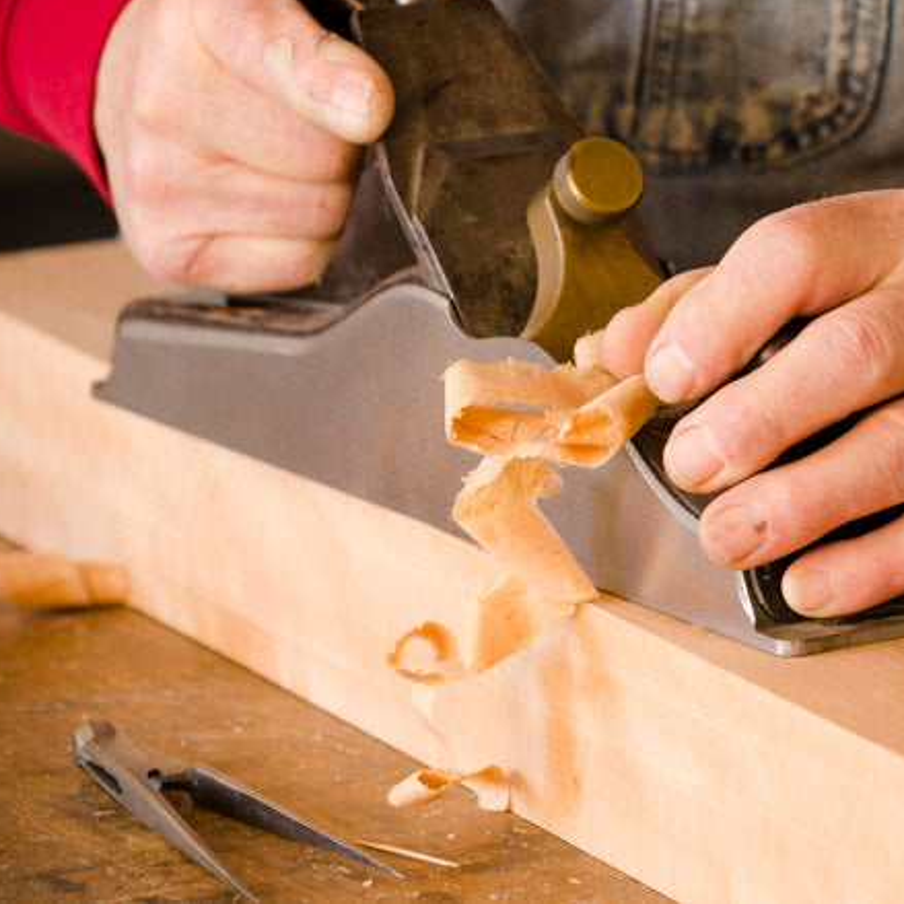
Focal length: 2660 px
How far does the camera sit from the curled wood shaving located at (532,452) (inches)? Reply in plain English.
About 22.6in from the camera.
